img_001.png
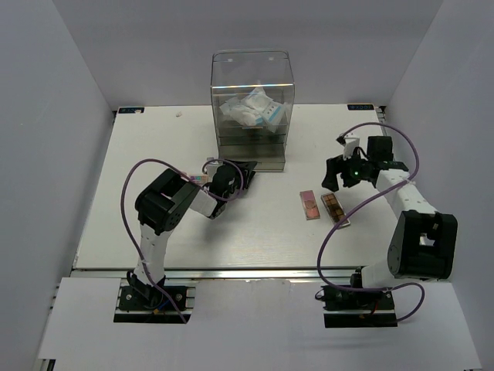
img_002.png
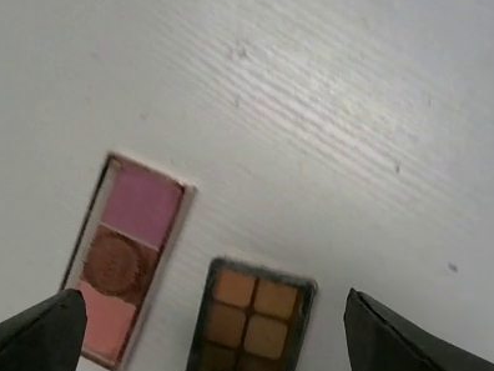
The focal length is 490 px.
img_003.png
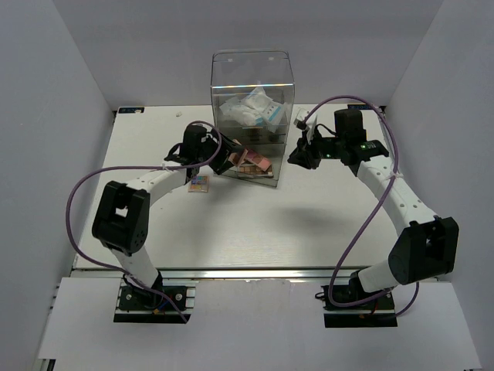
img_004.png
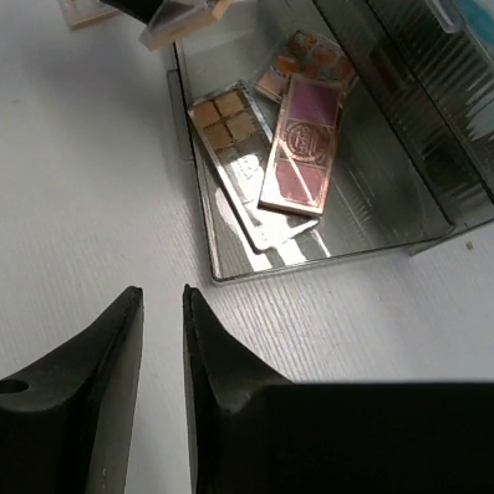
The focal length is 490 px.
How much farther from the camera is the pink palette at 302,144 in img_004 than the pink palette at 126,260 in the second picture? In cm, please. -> 11.3cm
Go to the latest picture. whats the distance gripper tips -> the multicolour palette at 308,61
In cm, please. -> 30.5cm
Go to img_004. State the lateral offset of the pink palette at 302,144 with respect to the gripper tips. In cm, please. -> 9.2cm right
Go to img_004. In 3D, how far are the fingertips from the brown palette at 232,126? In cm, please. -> 25.9cm
